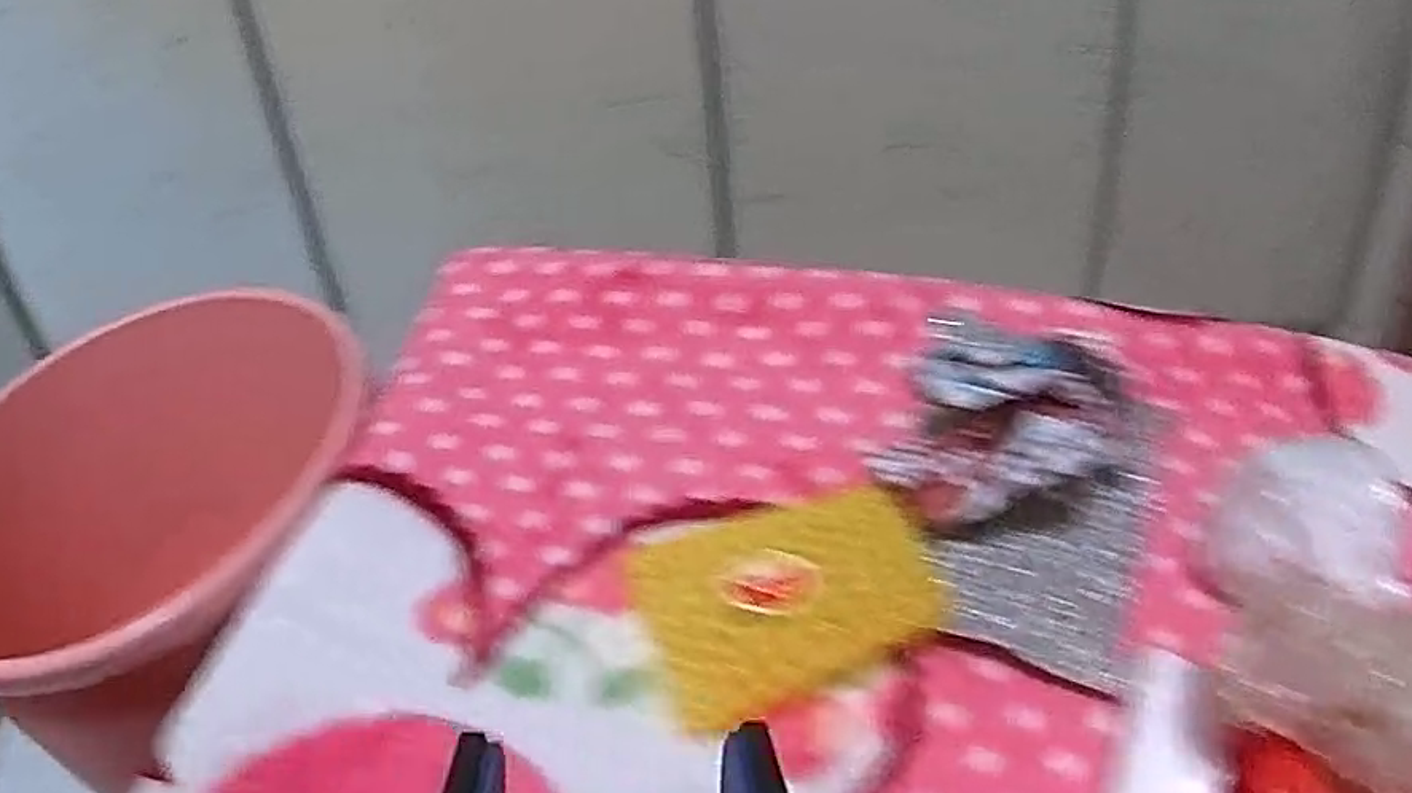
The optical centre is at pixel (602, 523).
Question: If the camera's axes are x right, y down, z forward, what are the coordinates of the yellow wrapper relative to the camera, in centimetres?
Answer: [3.8, 2.6, 24.2]

